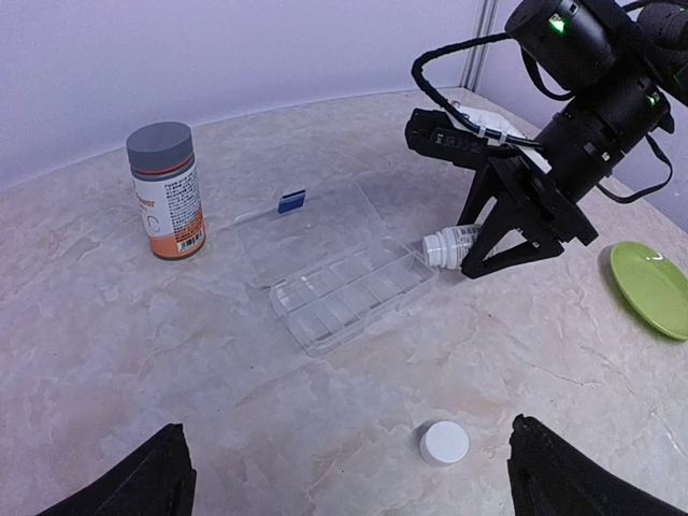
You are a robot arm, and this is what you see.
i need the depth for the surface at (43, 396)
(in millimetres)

The camera is 198 mm from the surface at (43, 396).

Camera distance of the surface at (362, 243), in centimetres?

I'd estimate 35.0 cm.

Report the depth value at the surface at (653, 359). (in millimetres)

275 mm from the camera.

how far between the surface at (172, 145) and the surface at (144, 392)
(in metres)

That's roughly 0.172 m.

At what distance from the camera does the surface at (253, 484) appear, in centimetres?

Looks like 18.9 cm.

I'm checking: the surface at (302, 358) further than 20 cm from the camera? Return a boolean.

True

